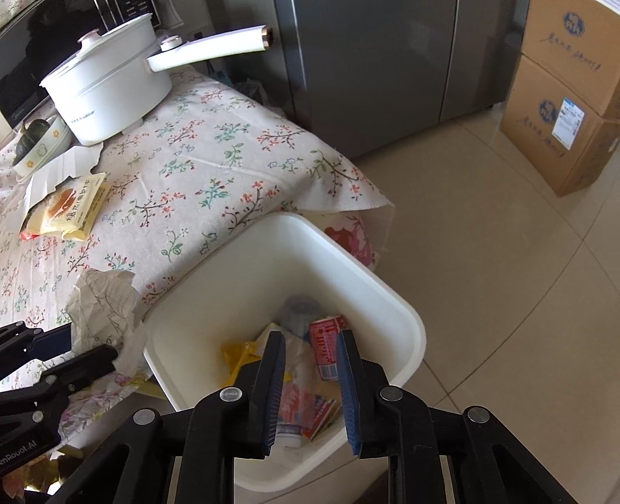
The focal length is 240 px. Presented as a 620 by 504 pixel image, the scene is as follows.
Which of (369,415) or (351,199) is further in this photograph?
(351,199)

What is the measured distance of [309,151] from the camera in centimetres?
28.7

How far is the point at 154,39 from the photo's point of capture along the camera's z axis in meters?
0.33

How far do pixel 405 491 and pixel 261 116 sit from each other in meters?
0.38

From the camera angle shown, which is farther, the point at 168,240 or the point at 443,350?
the point at 443,350

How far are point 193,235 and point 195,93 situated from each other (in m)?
0.33

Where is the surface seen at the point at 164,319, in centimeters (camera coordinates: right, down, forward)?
(-15.9, 6.4, 27.7)

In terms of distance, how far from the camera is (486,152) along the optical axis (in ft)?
2.33

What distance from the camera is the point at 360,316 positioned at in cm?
33.6

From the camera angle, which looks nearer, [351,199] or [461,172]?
[351,199]

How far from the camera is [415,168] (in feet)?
2.23

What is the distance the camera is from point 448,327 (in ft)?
1.58

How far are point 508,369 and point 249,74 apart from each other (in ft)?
3.01

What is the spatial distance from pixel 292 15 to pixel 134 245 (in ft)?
1.31

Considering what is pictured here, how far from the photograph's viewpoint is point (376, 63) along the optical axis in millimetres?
456

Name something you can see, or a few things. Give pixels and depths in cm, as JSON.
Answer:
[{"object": "grey fridge", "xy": [388, 70], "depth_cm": 48.2}, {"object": "red can", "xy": [328, 341], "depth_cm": 37.6}, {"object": "yellow wrapper", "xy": [236, 355], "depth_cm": 40.4}, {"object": "bin", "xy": [252, 268], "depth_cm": 34.2}]

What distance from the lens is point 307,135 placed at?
30.2 cm

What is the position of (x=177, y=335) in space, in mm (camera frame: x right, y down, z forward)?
(-157, 88, 301)
